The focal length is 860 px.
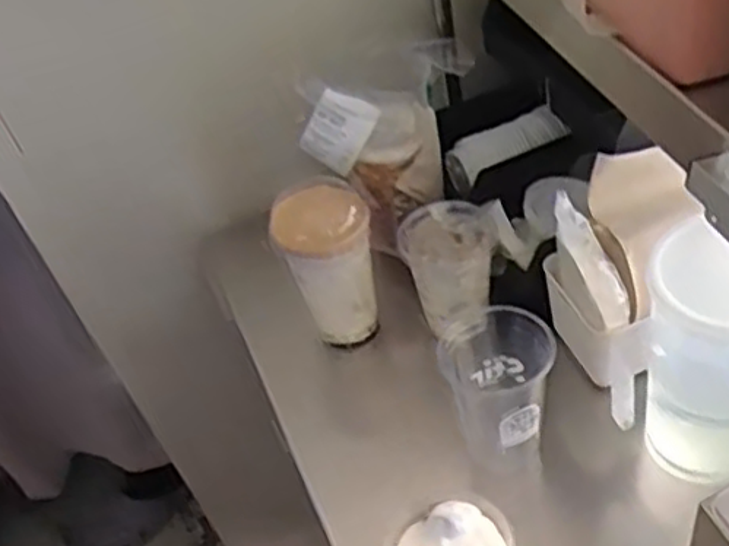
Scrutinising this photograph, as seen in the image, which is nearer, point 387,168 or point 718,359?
point 718,359

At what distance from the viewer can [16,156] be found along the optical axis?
111.0 cm

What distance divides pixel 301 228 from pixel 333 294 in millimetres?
74

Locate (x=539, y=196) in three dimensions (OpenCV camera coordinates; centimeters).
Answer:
(18.4, -7.8, 88.7)

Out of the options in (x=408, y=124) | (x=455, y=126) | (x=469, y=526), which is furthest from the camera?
(x=455, y=126)

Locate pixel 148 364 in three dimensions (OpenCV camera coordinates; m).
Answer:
(-0.323, 0.147, 1.382)

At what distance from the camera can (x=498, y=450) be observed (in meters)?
0.755

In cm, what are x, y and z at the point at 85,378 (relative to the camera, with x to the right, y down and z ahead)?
(-43.3, 17.6, 144.2)

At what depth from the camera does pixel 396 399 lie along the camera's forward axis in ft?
3.294

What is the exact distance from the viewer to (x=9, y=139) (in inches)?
42.62

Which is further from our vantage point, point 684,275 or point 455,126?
point 455,126

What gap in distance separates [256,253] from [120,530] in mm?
924

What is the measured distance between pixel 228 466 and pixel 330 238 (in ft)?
2.606

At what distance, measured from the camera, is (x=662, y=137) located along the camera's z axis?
76.8 cm

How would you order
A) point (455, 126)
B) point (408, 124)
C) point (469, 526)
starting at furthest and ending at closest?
1. point (455, 126)
2. point (408, 124)
3. point (469, 526)

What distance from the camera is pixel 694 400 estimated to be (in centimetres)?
66.5

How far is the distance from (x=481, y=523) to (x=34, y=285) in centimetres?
89.4

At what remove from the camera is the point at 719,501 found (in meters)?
0.597

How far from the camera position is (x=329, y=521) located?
3.218 ft

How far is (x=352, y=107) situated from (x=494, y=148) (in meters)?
0.206

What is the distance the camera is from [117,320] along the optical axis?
4.320 feet

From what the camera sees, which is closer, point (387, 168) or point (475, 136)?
point (387, 168)

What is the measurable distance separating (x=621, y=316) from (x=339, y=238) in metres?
0.259
